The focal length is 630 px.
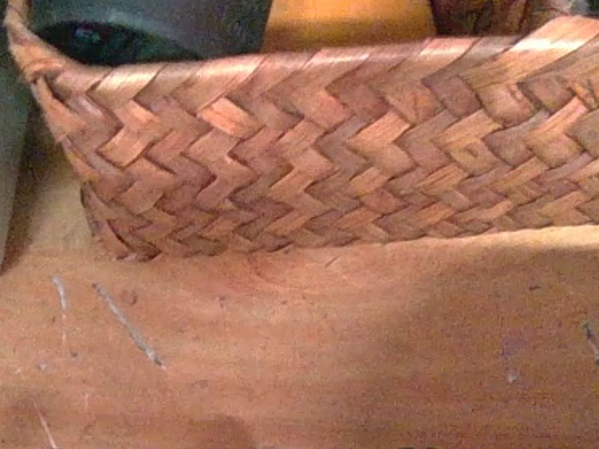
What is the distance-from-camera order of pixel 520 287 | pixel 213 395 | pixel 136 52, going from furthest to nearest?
pixel 520 287 → pixel 213 395 → pixel 136 52

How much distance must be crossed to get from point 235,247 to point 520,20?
9.2 centimetres

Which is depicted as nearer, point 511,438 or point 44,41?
point 44,41

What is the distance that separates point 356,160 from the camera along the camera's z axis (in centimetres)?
15.0

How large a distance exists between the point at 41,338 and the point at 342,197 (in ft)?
0.318

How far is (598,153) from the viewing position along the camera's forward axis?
0.163 metres

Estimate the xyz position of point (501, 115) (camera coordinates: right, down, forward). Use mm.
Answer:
(42, -23, 141)

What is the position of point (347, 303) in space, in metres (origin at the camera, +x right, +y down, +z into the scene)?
(0.014, 0.024, 0.192)

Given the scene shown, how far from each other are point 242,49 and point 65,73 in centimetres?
3.5

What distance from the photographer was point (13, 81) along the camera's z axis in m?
0.170

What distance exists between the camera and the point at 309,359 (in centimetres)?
18.3

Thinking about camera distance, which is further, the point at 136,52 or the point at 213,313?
the point at 213,313

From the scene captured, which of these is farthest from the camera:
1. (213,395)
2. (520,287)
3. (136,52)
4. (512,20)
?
(520,287)

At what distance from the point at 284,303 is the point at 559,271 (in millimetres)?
87

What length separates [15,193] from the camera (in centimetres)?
19.7

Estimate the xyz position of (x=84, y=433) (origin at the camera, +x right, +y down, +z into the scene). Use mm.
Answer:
(-60, 58, 167)

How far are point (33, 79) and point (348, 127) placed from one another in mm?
66

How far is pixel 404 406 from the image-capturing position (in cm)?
18.0

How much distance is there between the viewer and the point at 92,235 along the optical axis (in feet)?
0.636

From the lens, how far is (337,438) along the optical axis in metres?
0.174

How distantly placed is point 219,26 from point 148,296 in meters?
0.095

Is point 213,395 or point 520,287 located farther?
point 520,287

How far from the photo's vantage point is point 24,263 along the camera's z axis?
187 mm
